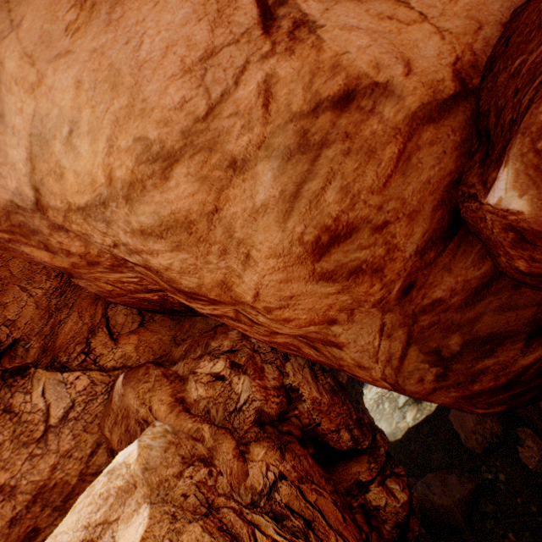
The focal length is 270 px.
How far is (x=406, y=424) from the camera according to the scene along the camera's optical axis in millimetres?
29125

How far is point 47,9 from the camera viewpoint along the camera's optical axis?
6.09m

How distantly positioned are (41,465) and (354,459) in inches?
548

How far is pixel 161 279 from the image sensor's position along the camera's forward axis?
832 centimetres

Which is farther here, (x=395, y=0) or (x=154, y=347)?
(x=154, y=347)

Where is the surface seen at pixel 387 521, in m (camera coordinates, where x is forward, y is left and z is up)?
(11.35, -4.88, -10.48)

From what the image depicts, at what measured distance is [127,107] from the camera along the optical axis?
568cm

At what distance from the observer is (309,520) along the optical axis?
28.5 ft

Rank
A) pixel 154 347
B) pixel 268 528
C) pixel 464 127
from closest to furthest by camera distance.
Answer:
pixel 464 127 → pixel 268 528 → pixel 154 347

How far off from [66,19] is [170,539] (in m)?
13.1

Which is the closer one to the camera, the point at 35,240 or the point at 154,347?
the point at 35,240

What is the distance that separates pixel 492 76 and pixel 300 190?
165 inches

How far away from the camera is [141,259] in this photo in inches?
295

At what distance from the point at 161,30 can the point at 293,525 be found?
13.6 m

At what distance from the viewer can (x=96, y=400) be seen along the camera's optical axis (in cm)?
1396

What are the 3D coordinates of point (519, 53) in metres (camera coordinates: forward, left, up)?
(4.57, -4.19, 3.66)

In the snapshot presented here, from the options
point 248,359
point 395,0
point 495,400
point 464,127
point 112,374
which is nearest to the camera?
point 464,127

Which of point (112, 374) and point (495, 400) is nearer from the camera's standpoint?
point (495, 400)

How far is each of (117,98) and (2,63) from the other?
3212mm

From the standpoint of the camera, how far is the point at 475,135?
545 centimetres

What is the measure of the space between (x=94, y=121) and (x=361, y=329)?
835 cm

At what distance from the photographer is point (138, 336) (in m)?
16.6

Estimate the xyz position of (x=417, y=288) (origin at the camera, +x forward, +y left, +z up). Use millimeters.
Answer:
(6902, -3742, -442)
